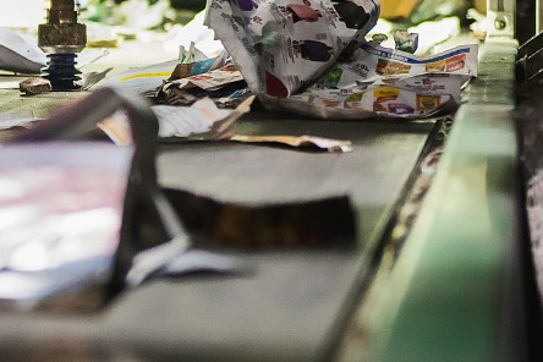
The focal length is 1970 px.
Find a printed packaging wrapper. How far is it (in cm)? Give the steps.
Pixel: (286, 23)
Endpoints: (206, 21), (373, 26)
Size in the image = √((373 - 206)² + (26 - 21)²) = 167 px
True size ≈ 18.0 cm
Distance = focal length × true size / size in the image = 1970 × 18.0 / 167 = 212.3 cm
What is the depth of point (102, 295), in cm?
133.3
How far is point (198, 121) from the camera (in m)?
1.908
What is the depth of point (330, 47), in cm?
210.5
